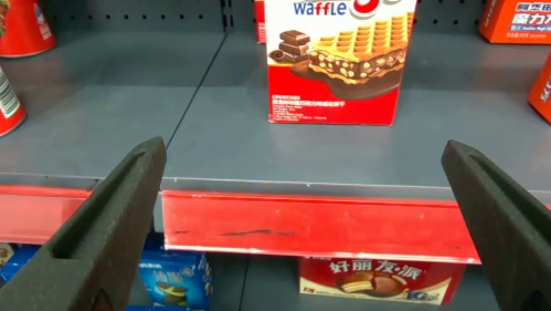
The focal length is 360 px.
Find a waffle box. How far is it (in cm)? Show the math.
Position in the image: (340, 4)
Edge pixels: (266, 43), (409, 43)
Size in pixels = 409 - 266 = 143 px
Actual size: about 9.6 cm
Distance = focal length * actual size / size in pixels = 360 * 9.6 / 143 = 24.2 cm
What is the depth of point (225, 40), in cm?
42.6
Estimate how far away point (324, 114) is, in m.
0.281
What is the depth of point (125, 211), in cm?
8.9
